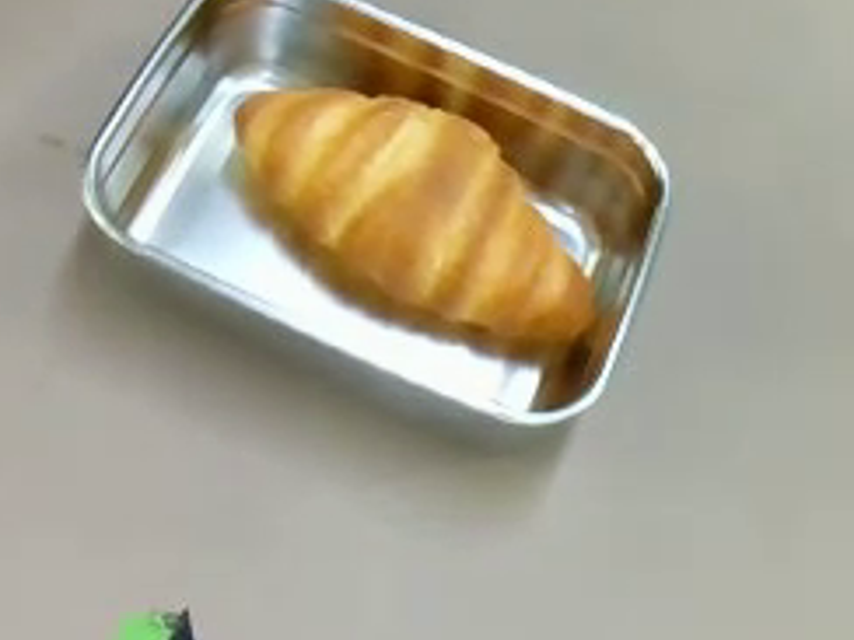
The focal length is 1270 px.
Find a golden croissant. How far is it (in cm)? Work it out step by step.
Pixel: (404, 201)
Endpoints: (242, 156), (572, 260)
Apparent size = √((572 − 242)² + (260 − 156)²) = 346 px
Physical size ≈ 12.6 cm
Distance = focal length × physical size ÷ apparent size = 1270 × 12.6 ÷ 346 = 46.2 cm
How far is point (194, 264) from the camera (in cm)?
44.7
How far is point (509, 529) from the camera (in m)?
0.434
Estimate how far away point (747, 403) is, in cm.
48.2
